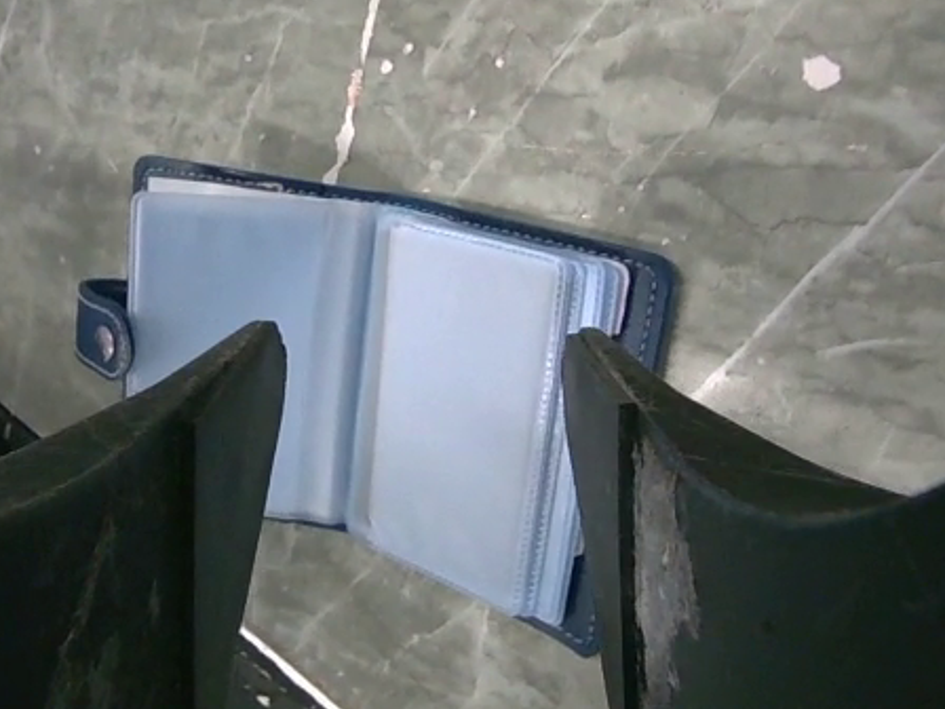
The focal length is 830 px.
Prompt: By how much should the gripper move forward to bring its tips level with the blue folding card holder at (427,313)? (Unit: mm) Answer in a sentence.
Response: To be level with the blue folding card holder at (427,313), the gripper must still advance 40 millimeters.

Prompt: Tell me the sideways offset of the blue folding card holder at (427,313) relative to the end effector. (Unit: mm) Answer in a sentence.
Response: The left/right displacement of the blue folding card holder at (427,313) relative to the tool tip is 4 millimeters to the left.

